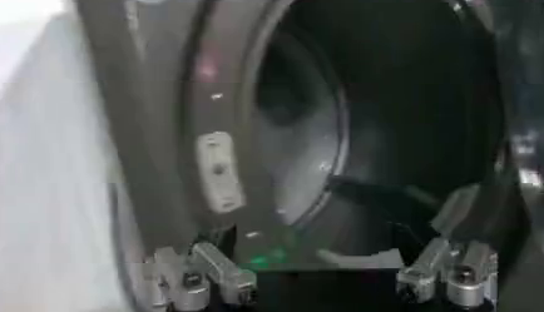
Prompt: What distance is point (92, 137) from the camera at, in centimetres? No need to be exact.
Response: 94 centimetres

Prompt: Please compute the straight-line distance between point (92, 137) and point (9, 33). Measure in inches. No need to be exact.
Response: 11 inches

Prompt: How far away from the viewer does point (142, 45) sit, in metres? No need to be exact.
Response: 0.40 metres

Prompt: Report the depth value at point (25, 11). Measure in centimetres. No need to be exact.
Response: 92 centimetres

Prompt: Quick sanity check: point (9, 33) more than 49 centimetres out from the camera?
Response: yes

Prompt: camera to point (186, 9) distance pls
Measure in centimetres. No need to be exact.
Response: 42 centimetres

